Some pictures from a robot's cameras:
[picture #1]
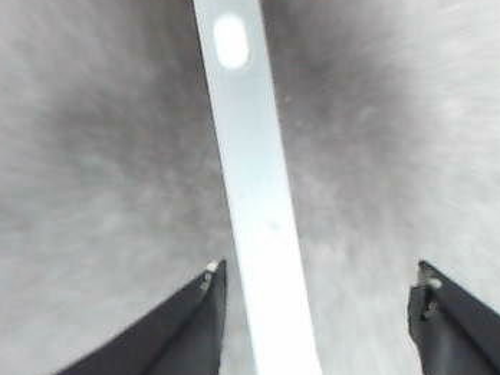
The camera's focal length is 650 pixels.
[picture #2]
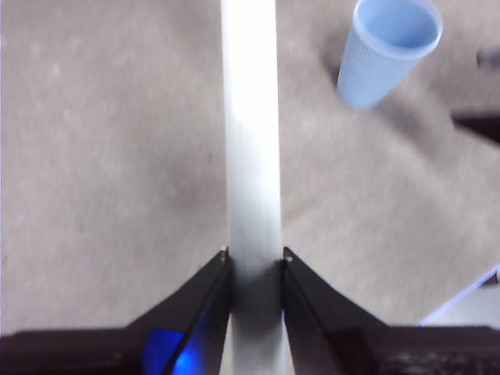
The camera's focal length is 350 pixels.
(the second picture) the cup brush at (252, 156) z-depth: 115 millimeters
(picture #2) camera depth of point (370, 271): 355 millimeters
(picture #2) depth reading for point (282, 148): 399 millimeters
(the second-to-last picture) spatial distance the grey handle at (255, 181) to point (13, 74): 83 millimeters
